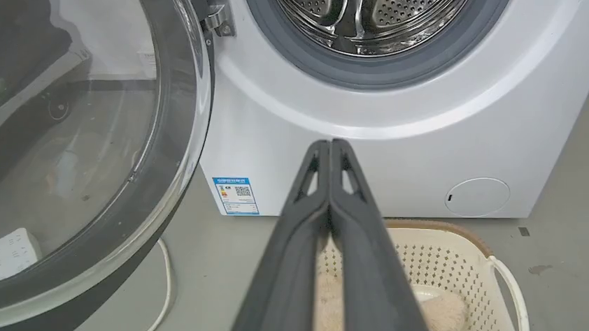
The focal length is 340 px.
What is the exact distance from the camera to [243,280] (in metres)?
0.651

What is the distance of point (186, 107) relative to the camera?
1.094ft

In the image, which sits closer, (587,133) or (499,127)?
(499,127)

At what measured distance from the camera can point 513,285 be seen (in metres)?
0.391

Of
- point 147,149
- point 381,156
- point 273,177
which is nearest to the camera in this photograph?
point 147,149

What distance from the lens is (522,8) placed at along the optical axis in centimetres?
37.3

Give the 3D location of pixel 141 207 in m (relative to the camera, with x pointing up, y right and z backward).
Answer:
(-0.036, -0.133, -0.323)

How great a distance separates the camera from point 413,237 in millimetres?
517

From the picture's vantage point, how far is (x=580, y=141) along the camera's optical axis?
768mm

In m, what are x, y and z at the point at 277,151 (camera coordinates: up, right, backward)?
(0.023, -0.029, -0.580)

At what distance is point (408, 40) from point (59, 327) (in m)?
0.515

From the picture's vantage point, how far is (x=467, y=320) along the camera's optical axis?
19.77 inches

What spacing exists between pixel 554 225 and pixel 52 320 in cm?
78.1

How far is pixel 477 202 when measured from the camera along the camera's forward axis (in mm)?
600

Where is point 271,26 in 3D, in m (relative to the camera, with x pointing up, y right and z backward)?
(0.185, -0.032, -0.448)

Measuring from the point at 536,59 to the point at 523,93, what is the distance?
51 mm

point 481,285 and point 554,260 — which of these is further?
point 554,260

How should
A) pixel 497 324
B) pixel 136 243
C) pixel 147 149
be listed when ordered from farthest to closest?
pixel 497 324
pixel 147 149
pixel 136 243

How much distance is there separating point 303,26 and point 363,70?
10.9cm

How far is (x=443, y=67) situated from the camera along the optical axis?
1.460 feet

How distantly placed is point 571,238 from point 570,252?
0.105ft

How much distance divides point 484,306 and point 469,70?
12.95 inches

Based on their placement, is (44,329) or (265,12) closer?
(44,329)
